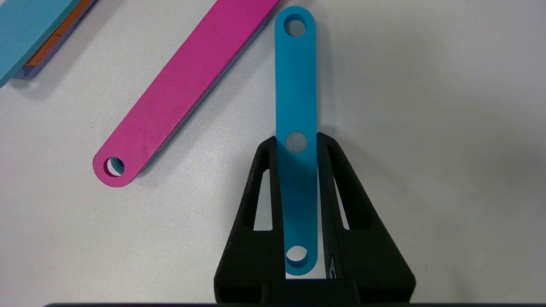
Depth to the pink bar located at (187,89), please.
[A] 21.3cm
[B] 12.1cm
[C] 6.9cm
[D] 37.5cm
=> [B]
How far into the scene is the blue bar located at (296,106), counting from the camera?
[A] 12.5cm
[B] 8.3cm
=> [A]
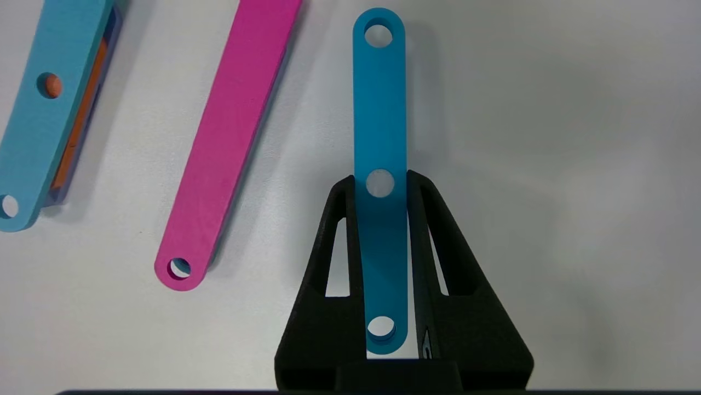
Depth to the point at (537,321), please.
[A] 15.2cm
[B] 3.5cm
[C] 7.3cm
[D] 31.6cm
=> [A]
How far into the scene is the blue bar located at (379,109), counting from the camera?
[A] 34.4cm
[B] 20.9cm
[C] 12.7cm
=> [C]
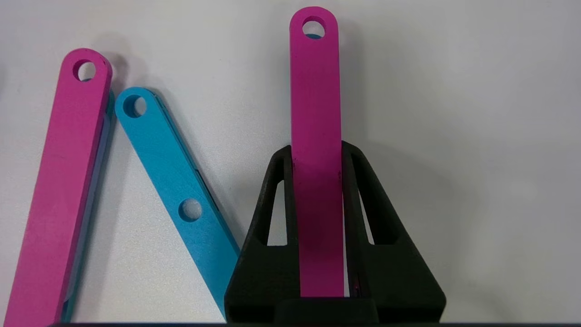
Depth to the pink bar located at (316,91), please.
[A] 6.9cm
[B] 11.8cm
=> [B]
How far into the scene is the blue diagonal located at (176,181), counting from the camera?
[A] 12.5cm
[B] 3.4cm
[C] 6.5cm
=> [A]
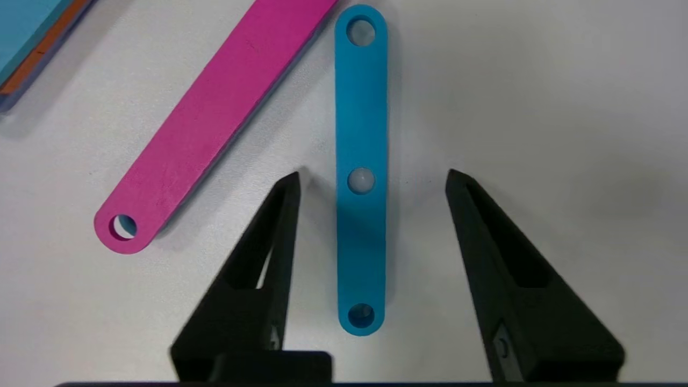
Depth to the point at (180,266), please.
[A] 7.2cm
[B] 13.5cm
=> [B]
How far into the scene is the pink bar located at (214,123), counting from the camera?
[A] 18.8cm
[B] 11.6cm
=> [B]
